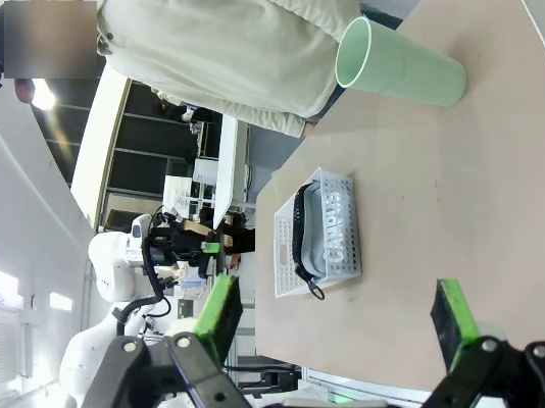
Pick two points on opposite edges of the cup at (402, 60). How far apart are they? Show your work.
Physical span ≈ 6.5 cm
Opposite edges: (396, 96), (407, 37)
Span in the image = sqrt((407 - 396)^2 + (96 - 37)^2) = 60 px
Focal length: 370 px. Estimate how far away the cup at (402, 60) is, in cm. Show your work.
Depth = focal length * physical span / span in the image = 370 * 6.5 / 60 = 40.1 cm
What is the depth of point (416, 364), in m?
0.433
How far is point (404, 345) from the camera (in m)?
0.465
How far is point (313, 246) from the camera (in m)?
0.618
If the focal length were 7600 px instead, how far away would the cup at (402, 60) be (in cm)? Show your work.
Depth = focal length * physical span / span in the image = 7600 * 6.5 / 60 = 823.3 cm
